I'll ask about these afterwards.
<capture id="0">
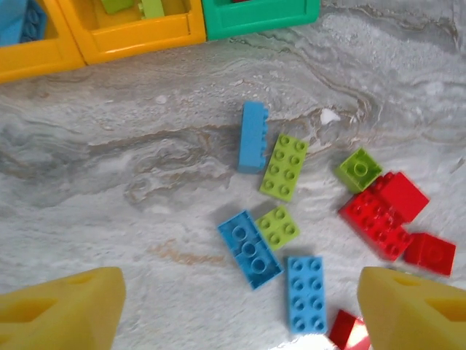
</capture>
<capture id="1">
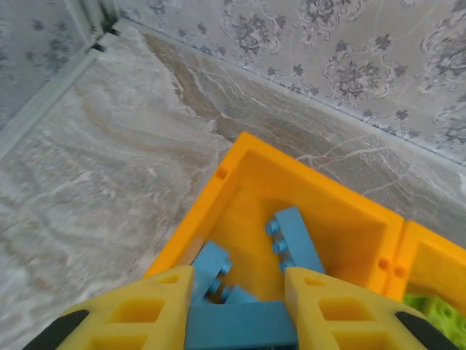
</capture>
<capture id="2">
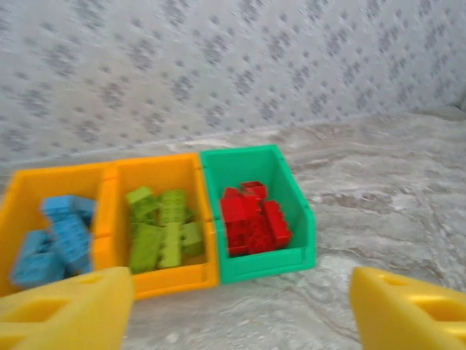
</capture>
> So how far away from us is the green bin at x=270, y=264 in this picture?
It's roughly 34.2 centimetres from the lens.
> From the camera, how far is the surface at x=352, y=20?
It's about 50.8 centimetres away.
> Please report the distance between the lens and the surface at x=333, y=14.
49.1 centimetres.
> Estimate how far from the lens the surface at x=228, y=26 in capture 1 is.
Roughly 29.6 centimetres from the viewpoint.
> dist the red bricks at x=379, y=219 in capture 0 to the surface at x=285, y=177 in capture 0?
They're about 9.6 centimetres apart.
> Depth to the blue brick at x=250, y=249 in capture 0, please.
25.4 centimetres or so.
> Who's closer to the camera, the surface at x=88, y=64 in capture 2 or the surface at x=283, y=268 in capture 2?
The surface at x=283, y=268 in capture 2, by the look of it.
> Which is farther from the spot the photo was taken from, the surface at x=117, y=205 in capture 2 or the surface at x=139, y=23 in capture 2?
Probably the surface at x=139, y=23 in capture 2.
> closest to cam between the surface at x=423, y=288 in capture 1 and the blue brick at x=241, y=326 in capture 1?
The closer one is the blue brick at x=241, y=326 in capture 1.
